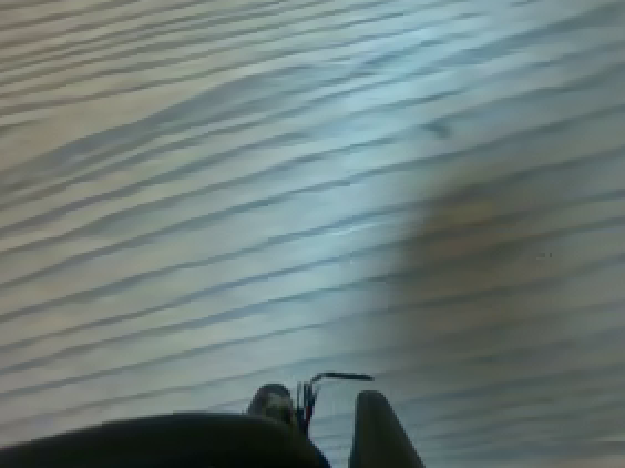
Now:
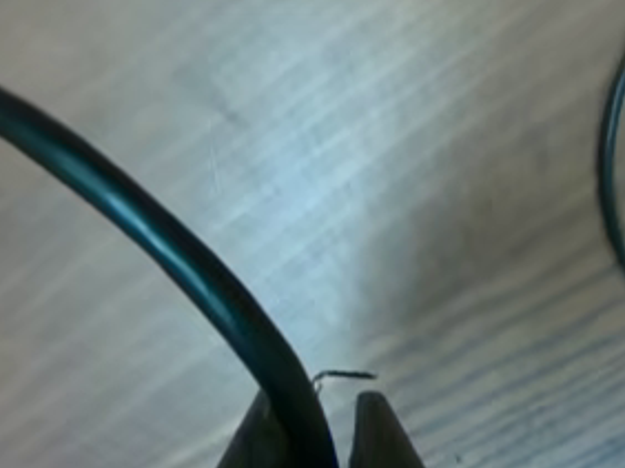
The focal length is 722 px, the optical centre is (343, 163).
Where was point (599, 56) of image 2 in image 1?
out of view
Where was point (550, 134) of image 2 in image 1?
out of view
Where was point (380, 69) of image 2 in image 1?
out of view
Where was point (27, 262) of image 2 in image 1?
out of view
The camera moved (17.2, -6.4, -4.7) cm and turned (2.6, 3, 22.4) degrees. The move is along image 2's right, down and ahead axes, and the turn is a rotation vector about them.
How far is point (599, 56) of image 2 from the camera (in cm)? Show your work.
Same point in image 1: out of view, so can't triangulate
Estimated depth ≈ 23.4 cm
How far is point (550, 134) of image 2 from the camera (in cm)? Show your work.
Same point in image 1: out of view, so can't triangulate
Estimated depth ≈ 23.6 cm
